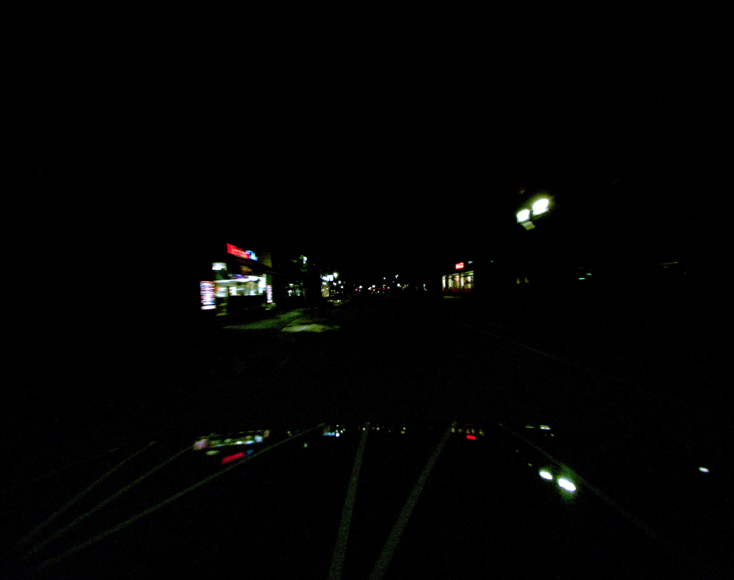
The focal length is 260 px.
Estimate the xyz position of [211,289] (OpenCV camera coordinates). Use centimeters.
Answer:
(-714, -16, 1170)

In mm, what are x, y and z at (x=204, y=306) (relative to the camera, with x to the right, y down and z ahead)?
(-7090, 560, 11116)

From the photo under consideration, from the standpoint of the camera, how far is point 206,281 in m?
11.4

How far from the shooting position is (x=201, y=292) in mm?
11087

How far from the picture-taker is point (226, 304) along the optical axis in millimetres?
13065

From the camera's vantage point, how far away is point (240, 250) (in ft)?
47.9

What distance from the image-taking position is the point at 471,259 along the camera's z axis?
49.2 ft

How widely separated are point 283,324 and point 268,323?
124cm

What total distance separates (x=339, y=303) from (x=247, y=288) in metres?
8.77

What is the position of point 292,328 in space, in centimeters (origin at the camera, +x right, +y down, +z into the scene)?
(-353, 163, 1190)

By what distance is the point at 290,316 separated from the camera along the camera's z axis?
17497 millimetres

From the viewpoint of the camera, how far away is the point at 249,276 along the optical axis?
15.7 metres

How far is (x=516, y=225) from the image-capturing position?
2276 centimetres

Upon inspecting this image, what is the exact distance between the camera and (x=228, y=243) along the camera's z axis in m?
13.4
